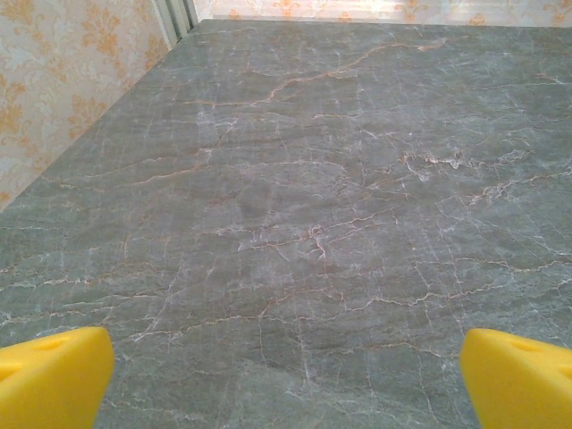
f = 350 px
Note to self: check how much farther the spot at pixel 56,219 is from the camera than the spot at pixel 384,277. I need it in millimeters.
54

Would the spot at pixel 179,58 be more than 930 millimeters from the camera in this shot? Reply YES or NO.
NO

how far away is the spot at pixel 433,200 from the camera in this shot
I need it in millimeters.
214

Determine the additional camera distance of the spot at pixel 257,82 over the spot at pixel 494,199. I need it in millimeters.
117

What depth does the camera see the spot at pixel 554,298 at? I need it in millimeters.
168

